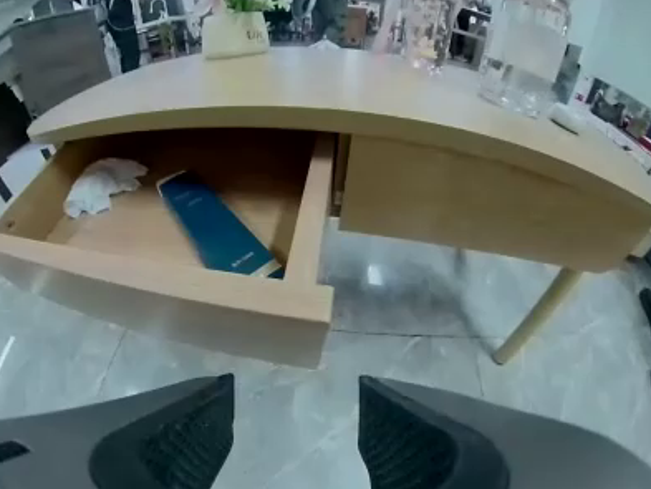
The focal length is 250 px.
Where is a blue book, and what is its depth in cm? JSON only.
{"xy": [217, 224], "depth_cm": 20.4}
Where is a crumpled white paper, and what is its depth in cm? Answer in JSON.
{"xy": [105, 186], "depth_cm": 26.1}
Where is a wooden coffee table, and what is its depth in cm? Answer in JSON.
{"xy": [428, 105], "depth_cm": 16.2}
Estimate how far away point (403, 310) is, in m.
0.548
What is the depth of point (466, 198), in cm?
17.6
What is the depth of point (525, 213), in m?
0.170
